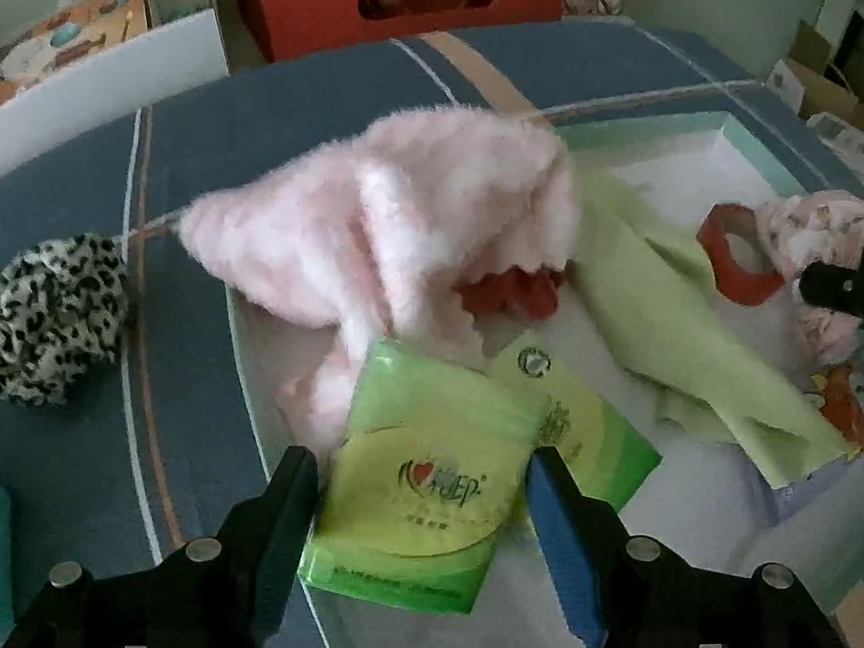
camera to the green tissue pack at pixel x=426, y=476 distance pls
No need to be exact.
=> 11 centimetres
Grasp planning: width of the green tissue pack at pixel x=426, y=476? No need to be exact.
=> 5 centimetres
